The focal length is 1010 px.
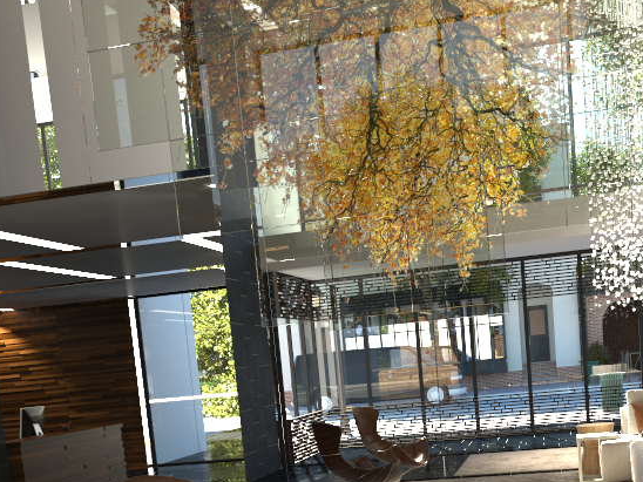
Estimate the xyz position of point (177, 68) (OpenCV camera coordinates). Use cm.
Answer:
(-83, -96, 635)

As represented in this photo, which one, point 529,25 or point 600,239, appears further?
point 600,239

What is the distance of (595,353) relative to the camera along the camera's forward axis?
6.53 meters

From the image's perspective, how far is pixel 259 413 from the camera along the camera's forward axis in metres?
6.99

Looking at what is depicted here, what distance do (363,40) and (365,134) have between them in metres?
0.50

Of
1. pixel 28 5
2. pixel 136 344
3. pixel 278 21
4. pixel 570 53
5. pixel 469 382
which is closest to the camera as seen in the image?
pixel 570 53

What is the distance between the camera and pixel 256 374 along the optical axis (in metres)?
7.03

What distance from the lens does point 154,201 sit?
832 cm

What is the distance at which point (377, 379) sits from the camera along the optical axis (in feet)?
22.4

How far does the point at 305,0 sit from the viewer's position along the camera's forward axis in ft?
20.4

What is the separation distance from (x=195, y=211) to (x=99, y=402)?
440 inches

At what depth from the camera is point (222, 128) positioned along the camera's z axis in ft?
20.5

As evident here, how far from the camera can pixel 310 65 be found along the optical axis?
6165 mm

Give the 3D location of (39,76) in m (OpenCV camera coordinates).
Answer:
(-1.96, -1.09, 7.57)

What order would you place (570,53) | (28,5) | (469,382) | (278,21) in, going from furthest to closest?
(28,5) > (469,382) > (278,21) > (570,53)

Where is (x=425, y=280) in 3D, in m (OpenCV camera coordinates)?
(0.59, 0.23, 5.90)

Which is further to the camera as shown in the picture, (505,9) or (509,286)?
(509,286)

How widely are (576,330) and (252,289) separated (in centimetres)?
218

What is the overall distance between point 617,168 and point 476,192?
755mm

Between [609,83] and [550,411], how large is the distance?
6.68ft

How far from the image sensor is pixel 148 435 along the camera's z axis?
16644mm

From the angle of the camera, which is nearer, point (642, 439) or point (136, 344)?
point (642, 439)

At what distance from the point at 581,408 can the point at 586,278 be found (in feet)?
2.71
